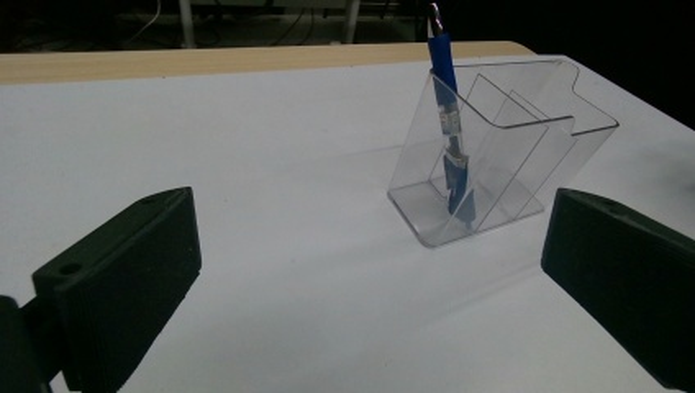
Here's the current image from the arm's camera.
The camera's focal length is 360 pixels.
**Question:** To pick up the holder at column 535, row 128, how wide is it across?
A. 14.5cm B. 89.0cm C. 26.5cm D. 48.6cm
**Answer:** A.

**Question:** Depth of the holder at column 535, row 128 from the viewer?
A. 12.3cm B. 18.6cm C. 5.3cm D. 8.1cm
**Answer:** B.

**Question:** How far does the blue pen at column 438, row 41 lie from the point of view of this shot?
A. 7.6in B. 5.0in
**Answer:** A.

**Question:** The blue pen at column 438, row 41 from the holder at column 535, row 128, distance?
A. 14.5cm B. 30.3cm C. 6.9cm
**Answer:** C.

